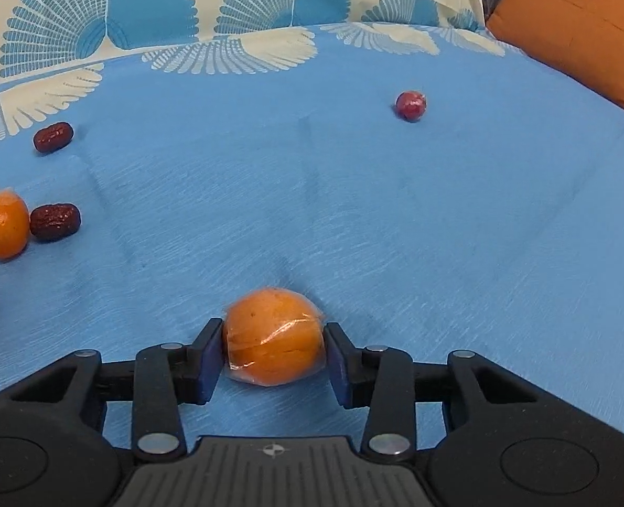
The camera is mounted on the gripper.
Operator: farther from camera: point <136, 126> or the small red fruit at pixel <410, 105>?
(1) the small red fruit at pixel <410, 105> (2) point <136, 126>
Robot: 1
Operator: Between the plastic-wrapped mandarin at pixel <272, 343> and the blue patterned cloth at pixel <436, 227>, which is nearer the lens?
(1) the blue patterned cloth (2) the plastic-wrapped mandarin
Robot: 2
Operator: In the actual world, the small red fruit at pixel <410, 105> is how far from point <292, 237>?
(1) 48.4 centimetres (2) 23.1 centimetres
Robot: 2
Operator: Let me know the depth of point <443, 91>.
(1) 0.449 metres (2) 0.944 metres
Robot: 1
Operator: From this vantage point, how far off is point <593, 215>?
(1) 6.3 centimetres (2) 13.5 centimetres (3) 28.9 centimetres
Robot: 3
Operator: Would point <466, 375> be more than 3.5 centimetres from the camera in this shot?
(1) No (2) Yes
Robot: 2
